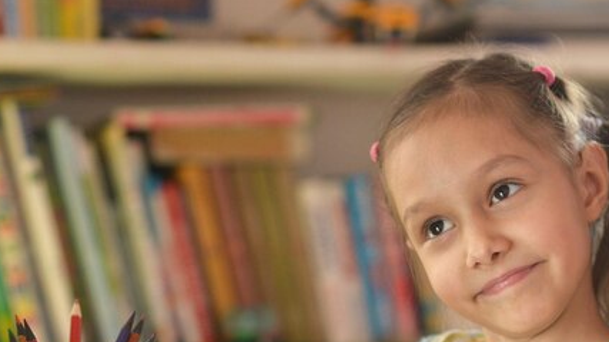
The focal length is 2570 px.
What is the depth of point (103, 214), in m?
2.41
